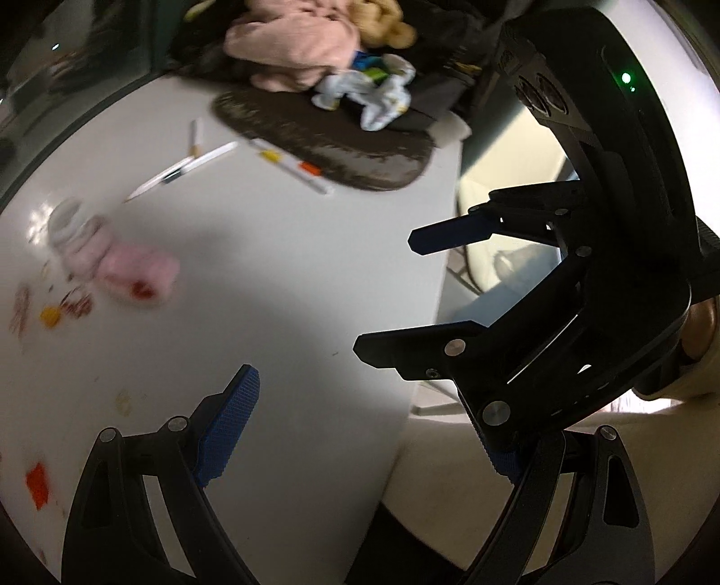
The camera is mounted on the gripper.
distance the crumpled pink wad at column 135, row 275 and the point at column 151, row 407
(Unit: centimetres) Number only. 13.0
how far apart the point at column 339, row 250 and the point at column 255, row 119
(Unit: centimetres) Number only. 26.6
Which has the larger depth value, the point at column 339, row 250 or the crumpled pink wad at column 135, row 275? point at column 339, row 250
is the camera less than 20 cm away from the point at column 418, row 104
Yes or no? no
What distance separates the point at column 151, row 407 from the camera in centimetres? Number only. 19.2
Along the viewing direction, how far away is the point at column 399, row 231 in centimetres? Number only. 39.1
